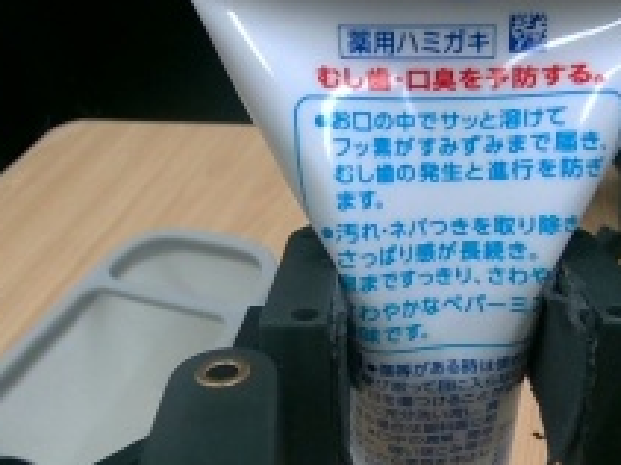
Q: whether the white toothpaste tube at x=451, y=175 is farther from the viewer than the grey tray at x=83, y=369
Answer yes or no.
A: no
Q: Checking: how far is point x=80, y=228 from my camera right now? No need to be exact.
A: approx. 50 cm
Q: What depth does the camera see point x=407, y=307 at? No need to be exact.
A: approx. 9 cm
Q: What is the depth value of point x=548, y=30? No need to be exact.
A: approx. 8 cm
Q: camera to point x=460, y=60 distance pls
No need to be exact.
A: approx. 8 cm
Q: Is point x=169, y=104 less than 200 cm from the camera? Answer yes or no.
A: yes
